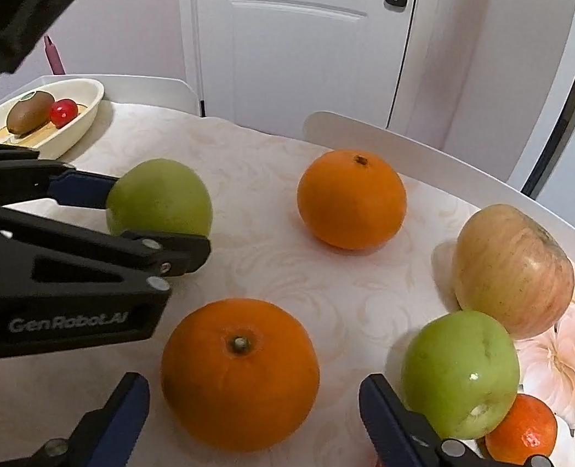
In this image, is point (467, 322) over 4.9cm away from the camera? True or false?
True.
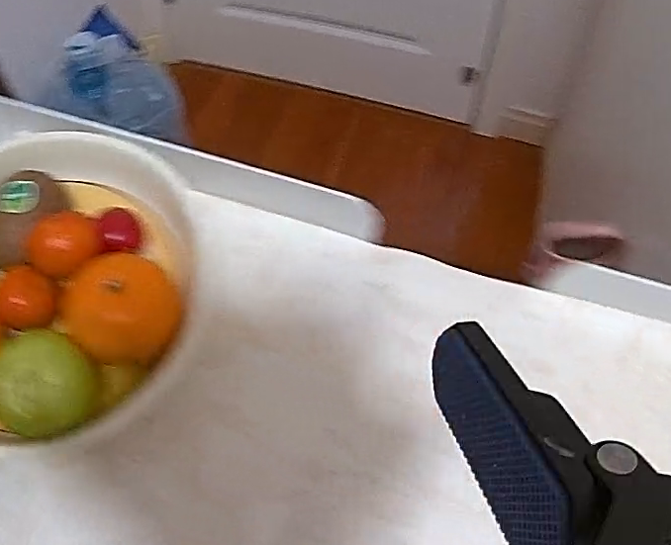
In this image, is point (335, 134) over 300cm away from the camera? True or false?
False.
